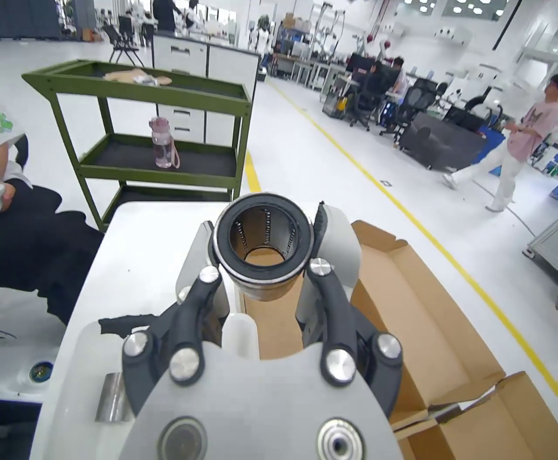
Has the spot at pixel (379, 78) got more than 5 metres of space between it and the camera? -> No
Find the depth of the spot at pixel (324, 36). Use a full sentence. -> The depth at the spot at pixel (324, 36) is 4.47 metres.
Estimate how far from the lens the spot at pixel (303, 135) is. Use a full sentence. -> The spot at pixel (303, 135) is at a depth of 2.73 metres.
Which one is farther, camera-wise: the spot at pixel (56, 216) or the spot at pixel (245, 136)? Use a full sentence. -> Of the spot at pixel (56, 216) and the spot at pixel (245, 136), the camera is farther from the spot at pixel (245, 136).
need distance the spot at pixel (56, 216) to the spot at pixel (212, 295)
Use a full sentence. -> Going straight from the spot at pixel (56, 216) to the spot at pixel (212, 295) covers 0.54 metres.
